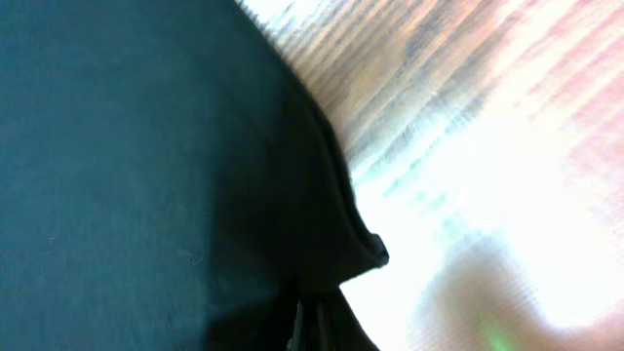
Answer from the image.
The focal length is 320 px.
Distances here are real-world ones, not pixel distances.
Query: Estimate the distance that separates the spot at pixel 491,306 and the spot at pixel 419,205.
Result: That's roughly 6.4 centimeters.
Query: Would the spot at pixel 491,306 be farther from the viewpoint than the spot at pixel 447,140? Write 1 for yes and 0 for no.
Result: 1
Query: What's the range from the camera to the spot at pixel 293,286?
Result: 8.1 centimeters.
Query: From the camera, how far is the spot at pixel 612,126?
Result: 10.8 centimeters from the camera.
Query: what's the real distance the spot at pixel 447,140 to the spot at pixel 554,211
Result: Just about 5.4 centimeters.
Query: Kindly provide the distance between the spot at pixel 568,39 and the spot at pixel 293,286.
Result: Around 11.3 centimeters, point to point.
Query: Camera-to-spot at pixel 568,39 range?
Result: I'd say 9.9 centimeters.
